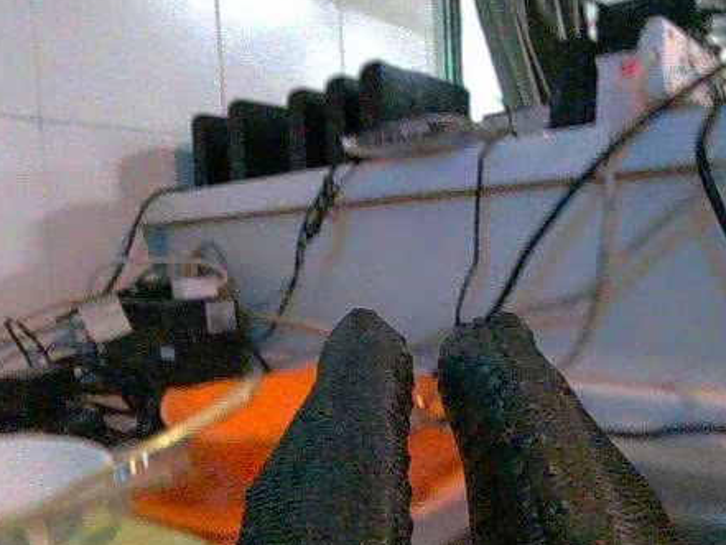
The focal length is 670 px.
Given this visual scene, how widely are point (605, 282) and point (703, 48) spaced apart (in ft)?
0.592

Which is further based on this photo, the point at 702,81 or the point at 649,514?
the point at 702,81

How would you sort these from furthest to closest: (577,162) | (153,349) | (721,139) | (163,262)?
(163,262), (153,349), (577,162), (721,139)

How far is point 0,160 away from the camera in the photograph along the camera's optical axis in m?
0.766

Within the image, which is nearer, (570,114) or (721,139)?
(721,139)

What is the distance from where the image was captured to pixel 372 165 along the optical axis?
1.997 feet

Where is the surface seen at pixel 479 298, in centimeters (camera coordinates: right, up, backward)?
(9.5, -2.1, -53.6)

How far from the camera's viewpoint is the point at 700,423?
431 millimetres

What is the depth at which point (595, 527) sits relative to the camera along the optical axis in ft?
0.195

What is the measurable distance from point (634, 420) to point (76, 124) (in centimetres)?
71.1

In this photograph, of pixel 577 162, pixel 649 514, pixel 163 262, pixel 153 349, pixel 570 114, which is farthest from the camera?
pixel 163 262

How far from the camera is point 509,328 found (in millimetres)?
95

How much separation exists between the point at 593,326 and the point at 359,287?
0.775ft

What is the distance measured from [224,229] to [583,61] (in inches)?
17.55

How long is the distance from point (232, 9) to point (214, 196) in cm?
35.0

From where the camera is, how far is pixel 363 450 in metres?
0.069

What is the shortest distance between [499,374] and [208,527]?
31.0 centimetres

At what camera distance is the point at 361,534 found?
2.35 inches

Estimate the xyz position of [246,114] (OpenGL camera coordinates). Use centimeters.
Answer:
(-13.9, 18.9, -80.1)

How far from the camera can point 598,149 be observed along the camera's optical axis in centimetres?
45.8

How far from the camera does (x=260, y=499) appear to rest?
0.219ft

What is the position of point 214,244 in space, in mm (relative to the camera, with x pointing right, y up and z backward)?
(-178, 34, -812)

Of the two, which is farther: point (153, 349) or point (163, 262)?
point (163, 262)
